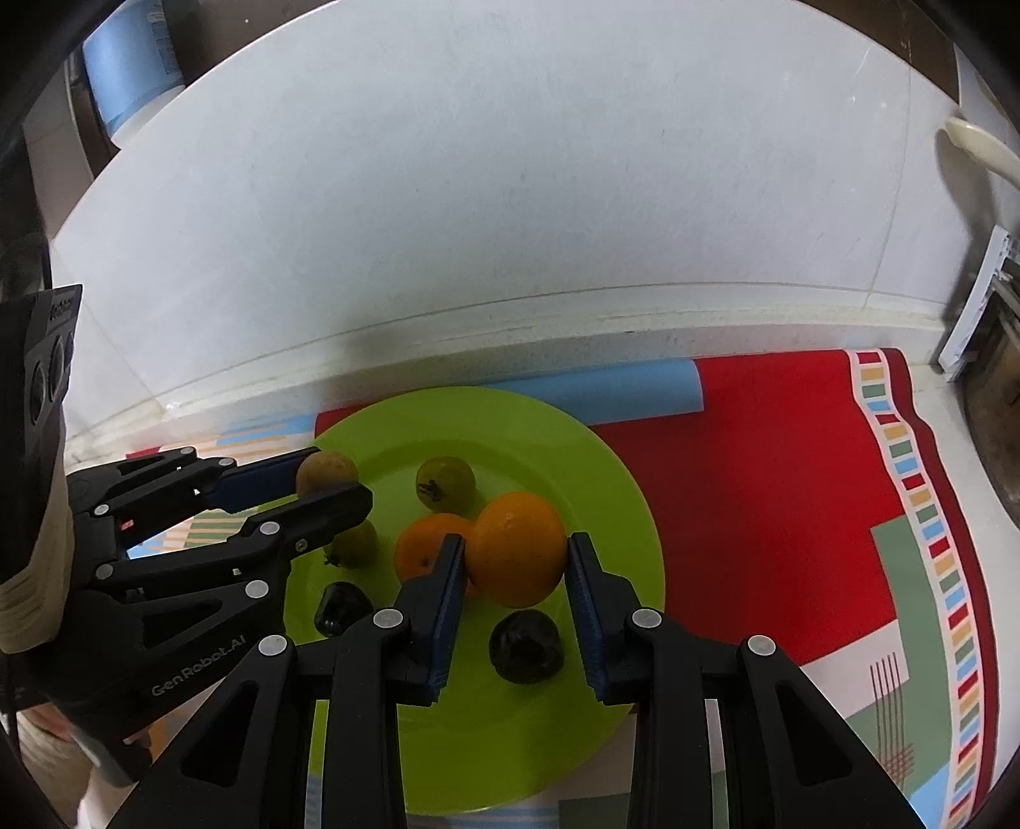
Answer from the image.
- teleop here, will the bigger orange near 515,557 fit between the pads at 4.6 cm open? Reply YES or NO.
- YES
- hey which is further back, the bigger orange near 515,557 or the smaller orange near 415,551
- In terms of distance to the camera, between the bigger orange near 515,557 and the smaller orange near 415,551 the larger belongs to the smaller orange.
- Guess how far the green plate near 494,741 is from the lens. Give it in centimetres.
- Looking through the camera, the green plate near 494,741 is about 12.1 cm away.
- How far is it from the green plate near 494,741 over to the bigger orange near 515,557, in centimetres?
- The segment joining the green plate near 494,741 and the bigger orange near 515,557 has a length of 8.7 cm.
